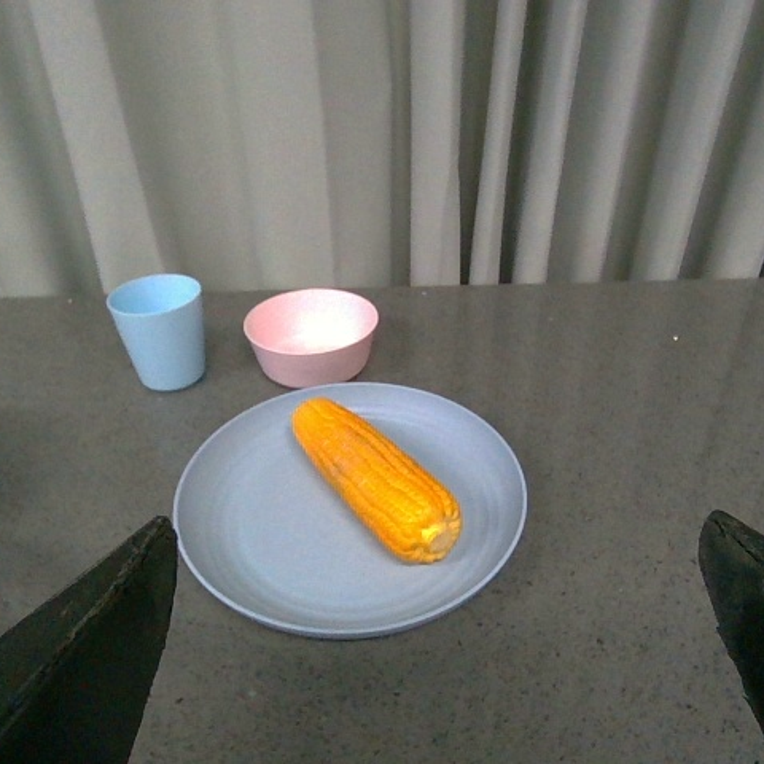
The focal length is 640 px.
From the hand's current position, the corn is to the left.
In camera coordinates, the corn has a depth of 39.2cm.
